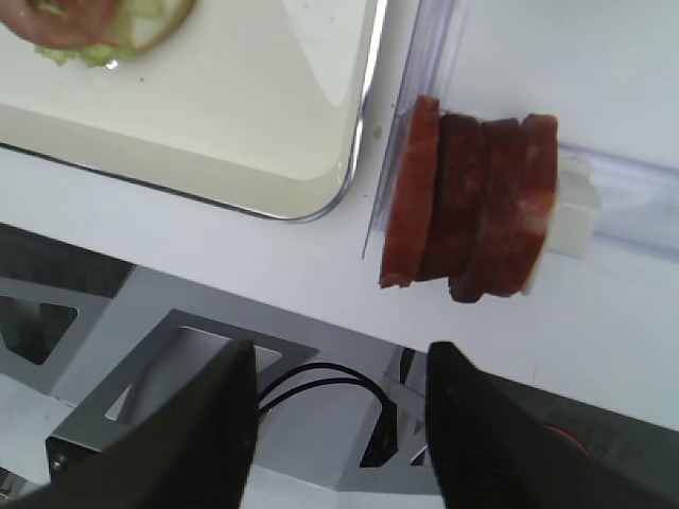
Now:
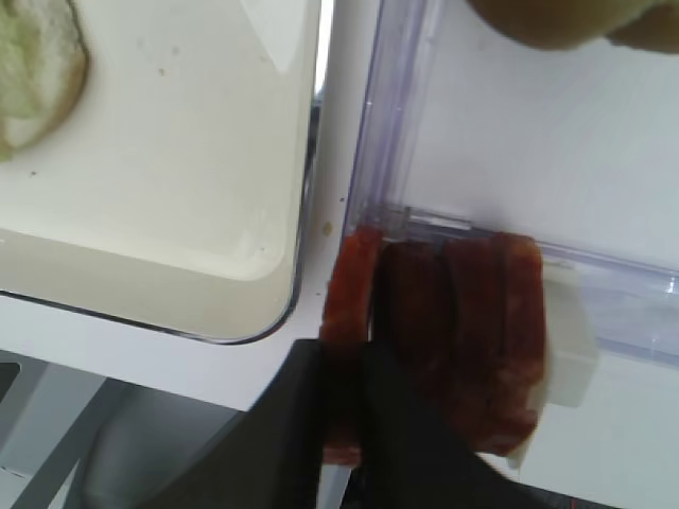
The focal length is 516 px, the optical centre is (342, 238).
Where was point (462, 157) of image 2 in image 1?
[495, 65]
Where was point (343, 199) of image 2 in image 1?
[393, 105]
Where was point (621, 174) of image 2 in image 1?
[627, 79]
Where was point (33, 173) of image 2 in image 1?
[141, 79]
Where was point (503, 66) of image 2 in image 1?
out of view
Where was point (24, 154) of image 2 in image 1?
[136, 63]
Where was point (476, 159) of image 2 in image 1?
[508, 66]
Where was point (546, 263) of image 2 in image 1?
[563, 159]
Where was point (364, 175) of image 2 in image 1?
[413, 82]
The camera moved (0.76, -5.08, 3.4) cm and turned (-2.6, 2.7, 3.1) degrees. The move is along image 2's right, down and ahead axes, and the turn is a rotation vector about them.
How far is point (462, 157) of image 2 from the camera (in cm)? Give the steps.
In image 1: (495, 65)
Lens distortion: small
Without the rotation = (495, 65) rotated by (2.6, -2.7, -3.1) degrees = (461, 33)
Parallax in y = 33 - 157 = -124 px
Pixels from centre = 33 - 238 = -205 px
Depth = (focal length × move down - pixels from centre × move ahead) / parallax = (516 × (-5.08) - (-205) × 3.4) / (-124) = (-2621.28 - (-697)) / (-124) = -1924.28 / (-124) = 15.5 cm
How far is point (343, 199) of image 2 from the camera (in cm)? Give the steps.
In image 1: (393, 105)
Lens distortion: small
Without the rotation = (393, 105) rotated by (2.6, -2.7, -3.1) degrees = (361, 78)
Parallax in y = 78 - 199 = -121 px
Pixels from centre = 78 - 238 = -160 px
Depth = (focal length × move down - pixels from centre × move ahead) / parallax = (516 × (-5.08) - (-160) × 3.4) / (-121) = (-2621.28 - (-544)) / (-121) = -2077.28 / (-121) = 17.2 cm
